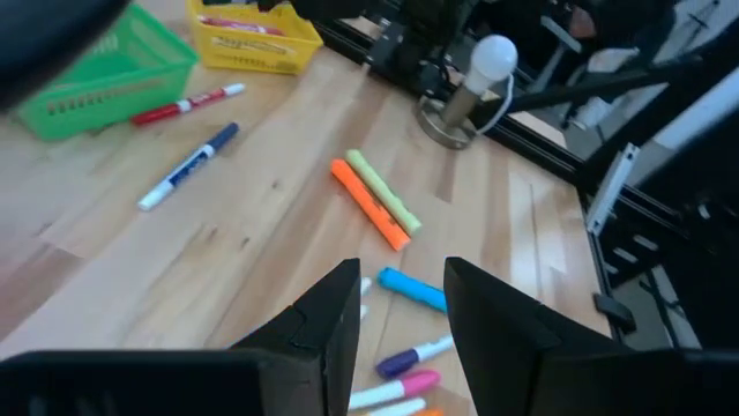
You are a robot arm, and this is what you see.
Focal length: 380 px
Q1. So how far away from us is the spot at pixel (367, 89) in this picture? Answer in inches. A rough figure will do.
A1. ~22 in.

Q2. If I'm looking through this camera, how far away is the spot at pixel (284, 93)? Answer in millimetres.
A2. ~476 mm.

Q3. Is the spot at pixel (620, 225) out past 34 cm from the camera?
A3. Yes.

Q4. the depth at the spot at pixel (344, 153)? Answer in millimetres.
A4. ~449 mm.

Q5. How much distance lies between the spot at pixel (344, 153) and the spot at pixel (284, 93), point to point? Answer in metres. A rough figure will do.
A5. ~0.12 m.

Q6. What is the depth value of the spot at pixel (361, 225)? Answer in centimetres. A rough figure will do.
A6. ~39 cm.

